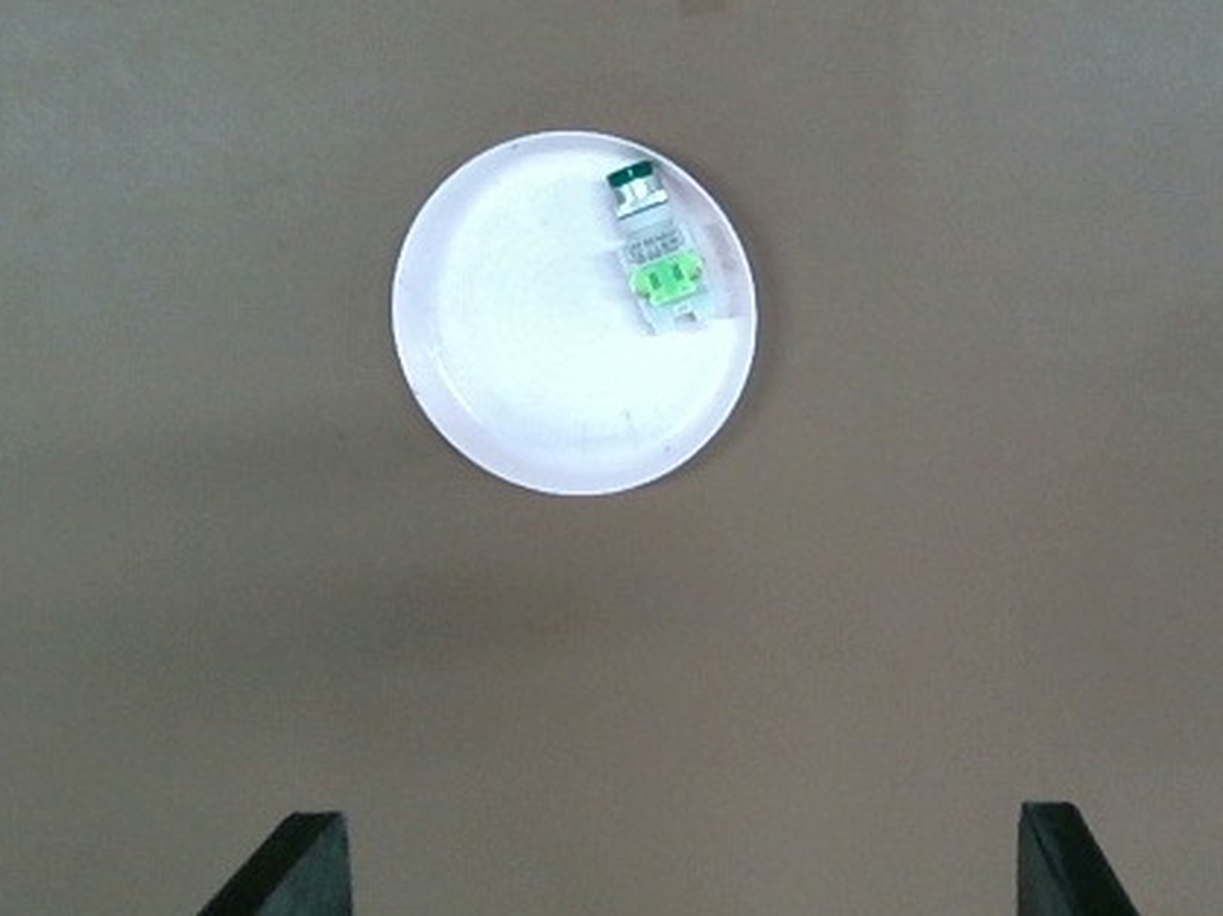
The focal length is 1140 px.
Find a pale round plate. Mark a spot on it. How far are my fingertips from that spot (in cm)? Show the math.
Where the fingertips would meet: at (692, 830), depth: about 16.4 cm
Pale round plate: at (536, 367), depth: about 59.6 cm
Ahead = object depth - fingertip depth = 59.6 - 16.4 = 43.2 cm
Right of the fingertips: about -10.9 cm
Down from the fingertips: about -8.0 cm
Straight-line distance = sqrt(ahead^2 + right^2 + down^2) = sqrt(43.2^2 + (-10.9)^2 + (-8.0)^2) = 45.3 cm
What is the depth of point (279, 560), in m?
0.620
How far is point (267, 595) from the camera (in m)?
0.624
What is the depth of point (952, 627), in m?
0.619
